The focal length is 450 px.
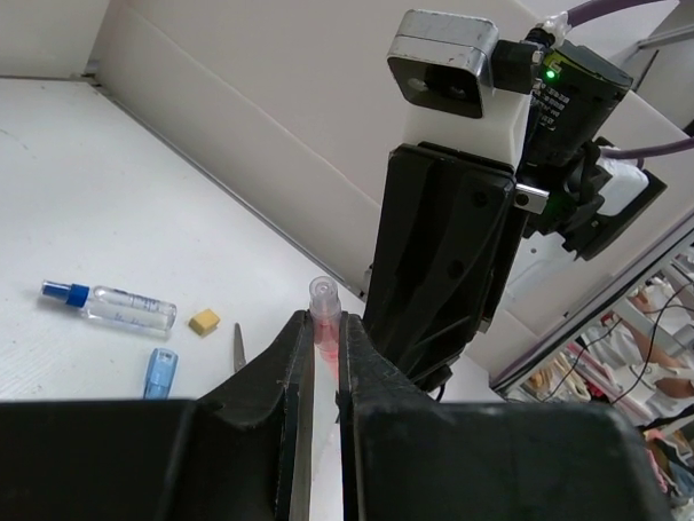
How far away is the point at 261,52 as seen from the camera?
80.7cm

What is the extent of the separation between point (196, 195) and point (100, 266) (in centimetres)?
27.8

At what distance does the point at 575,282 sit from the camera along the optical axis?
82.5 cm

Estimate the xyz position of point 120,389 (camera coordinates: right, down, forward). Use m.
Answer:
(-0.215, 0.123, 0.421)

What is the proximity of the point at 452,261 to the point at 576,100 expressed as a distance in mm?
114

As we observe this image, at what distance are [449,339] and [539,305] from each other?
69.6 centimetres

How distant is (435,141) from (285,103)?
67.3cm

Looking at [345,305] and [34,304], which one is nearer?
[34,304]

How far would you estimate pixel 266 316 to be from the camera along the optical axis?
0.638m

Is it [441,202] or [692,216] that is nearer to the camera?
[441,202]

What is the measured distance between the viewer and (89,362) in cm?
42.3

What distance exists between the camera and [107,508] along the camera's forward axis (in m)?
0.030

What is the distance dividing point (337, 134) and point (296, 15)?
208 mm

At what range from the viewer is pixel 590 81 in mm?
225

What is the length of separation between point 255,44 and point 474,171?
73.3cm

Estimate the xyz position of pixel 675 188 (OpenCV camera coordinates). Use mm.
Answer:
(537, -118, 728)

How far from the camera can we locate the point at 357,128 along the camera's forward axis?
81.4cm

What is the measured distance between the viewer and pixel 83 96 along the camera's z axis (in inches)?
30.98

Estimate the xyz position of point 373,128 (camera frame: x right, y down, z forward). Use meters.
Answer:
(0.048, -0.235, 0.807)

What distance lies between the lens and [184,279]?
593 mm

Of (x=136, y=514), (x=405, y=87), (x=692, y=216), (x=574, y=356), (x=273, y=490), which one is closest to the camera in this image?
(x=136, y=514)

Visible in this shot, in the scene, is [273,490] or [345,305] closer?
[273,490]

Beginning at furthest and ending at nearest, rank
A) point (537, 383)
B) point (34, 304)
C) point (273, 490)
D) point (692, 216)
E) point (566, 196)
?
1. point (537, 383)
2. point (692, 216)
3. point (34, 304)
4. point (566, 196)
5. point (273, 490)
